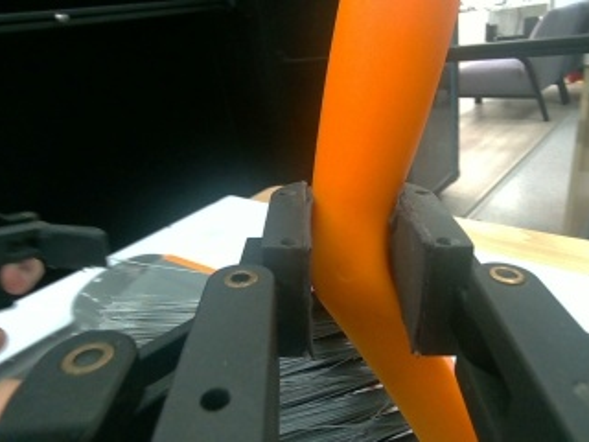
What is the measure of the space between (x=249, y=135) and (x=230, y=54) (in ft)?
0.950

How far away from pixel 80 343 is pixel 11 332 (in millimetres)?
471

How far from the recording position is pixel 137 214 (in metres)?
1.256

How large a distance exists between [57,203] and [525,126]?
3092 millimetres

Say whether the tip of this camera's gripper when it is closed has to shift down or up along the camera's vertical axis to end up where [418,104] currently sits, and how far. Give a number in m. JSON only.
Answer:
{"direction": "up", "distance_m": 0.031}

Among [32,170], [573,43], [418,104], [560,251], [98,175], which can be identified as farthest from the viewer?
[98,175]

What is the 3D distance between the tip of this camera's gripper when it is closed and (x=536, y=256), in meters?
0.395

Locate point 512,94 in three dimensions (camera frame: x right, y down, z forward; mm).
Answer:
(1722, -996, 3039)

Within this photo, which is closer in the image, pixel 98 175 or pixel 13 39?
pixel 13 39

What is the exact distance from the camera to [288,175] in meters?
1.548

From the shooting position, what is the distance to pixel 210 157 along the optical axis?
1.448 m

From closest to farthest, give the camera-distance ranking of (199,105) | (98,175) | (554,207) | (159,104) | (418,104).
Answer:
(418,104)
(98,175)
(159,104)
(199,105)
(554,207)

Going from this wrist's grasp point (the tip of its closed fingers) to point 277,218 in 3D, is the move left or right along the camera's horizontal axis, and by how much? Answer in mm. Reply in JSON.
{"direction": "left", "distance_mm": 20}

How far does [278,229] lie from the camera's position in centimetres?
8.1

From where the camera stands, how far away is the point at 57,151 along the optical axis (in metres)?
1.059

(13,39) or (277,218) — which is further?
(13,39)

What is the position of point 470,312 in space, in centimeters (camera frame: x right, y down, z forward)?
(3.2, 1.7, 7.1)

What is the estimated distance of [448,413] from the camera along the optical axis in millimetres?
107

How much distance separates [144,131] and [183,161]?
0.164 metres

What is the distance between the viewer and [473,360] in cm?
7.0

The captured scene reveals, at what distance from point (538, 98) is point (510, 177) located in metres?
1.281

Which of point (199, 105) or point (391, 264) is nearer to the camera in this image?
point (391, 264)

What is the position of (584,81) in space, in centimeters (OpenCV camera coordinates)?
(93.8, -45.0, 122.8)

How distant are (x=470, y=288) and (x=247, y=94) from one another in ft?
4.838

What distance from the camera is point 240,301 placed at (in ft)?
0.217

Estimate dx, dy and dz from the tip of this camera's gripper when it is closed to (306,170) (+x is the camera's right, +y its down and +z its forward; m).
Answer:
(0.034, -0.208, 1.487)

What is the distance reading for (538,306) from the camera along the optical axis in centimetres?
6.1
